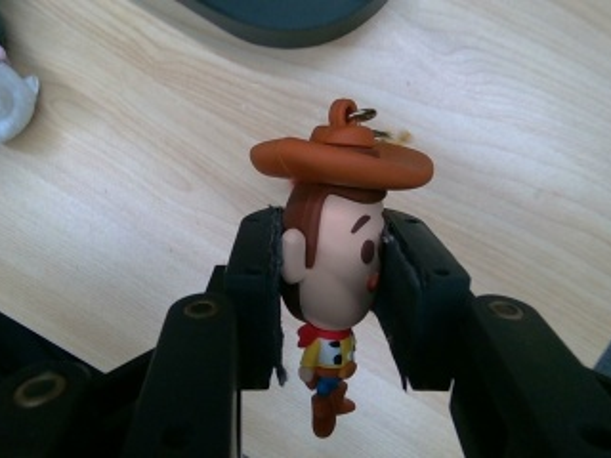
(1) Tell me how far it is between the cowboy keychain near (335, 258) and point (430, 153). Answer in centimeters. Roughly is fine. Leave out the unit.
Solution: 19
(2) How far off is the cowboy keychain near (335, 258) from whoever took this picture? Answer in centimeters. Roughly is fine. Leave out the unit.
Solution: 9
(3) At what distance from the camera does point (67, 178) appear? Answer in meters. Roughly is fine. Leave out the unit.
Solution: 0.26
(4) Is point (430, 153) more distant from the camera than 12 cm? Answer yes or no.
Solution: Yes.
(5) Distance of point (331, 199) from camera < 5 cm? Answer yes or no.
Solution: No.
